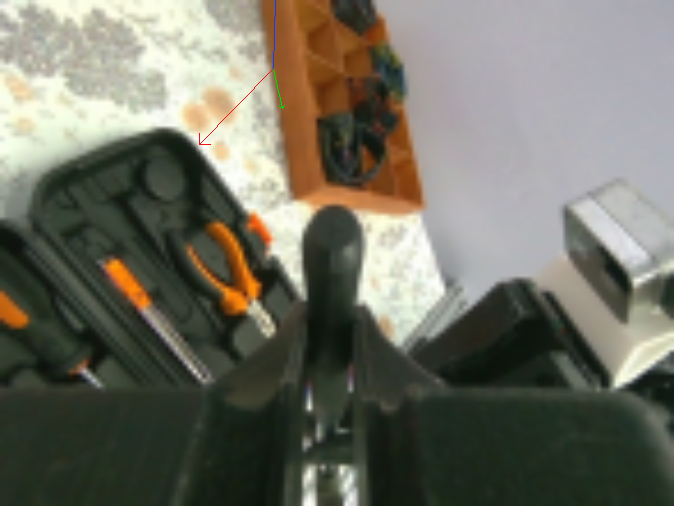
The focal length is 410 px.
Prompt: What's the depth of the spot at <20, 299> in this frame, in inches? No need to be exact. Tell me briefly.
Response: 9 in or so.

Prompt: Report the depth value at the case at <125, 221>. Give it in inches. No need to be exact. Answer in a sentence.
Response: The camera is 12 in from the case at <125, 221>.

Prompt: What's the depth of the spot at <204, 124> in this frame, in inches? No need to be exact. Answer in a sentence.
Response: That's 16 in.

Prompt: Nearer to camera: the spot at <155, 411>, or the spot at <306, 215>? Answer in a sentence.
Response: I'd say the spot at <155, 411>.

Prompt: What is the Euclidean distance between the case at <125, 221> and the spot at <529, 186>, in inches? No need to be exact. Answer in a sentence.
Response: I'd say 25 in.

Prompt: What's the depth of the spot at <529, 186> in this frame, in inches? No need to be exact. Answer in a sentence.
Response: The depth is 27 in.

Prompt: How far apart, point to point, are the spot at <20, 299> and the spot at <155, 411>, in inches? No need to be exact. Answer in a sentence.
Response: My estimate is 10 in.

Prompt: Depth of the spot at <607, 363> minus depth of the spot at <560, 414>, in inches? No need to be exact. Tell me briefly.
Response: 5 in behind.

